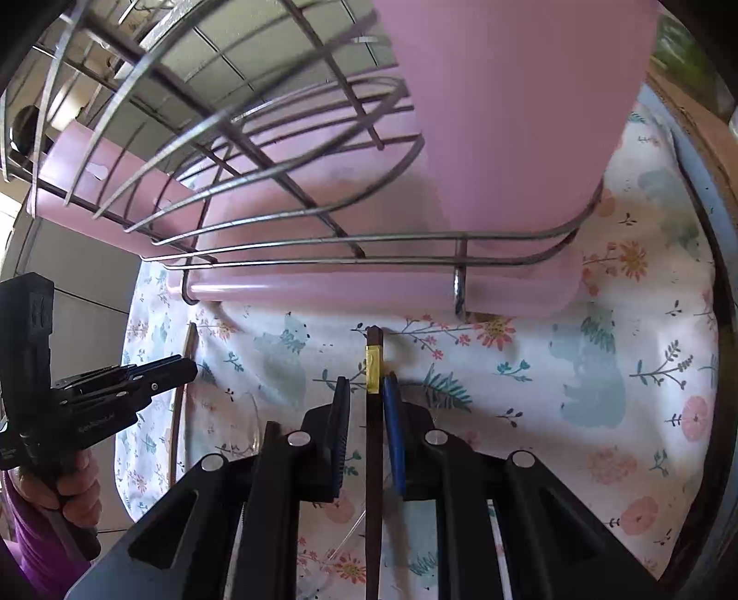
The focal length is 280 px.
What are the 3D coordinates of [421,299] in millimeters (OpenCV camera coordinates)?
(21, -5, 108)

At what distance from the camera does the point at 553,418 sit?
9.8 centimetres

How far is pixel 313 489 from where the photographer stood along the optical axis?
0.064m

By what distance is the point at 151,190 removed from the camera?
124 millimetres

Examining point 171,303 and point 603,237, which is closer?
point 603,237

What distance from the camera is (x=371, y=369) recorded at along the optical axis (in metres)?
0.126

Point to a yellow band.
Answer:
(372, 369)

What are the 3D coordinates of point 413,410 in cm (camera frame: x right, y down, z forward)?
(1.6, 3.4, 9.6)

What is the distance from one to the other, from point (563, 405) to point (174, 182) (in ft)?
0.829

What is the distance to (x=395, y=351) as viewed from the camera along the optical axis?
0.441 feet

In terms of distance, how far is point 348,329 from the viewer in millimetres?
146

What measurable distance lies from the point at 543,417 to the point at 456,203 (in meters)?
0.096

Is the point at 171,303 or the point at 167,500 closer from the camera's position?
the point at 167,500

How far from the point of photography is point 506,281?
0.092m

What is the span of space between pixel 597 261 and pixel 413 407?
0.110 metres

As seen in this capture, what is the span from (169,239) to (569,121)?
155mm

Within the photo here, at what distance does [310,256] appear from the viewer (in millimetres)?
125

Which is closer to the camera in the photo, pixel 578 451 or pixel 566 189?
pixel 566 189
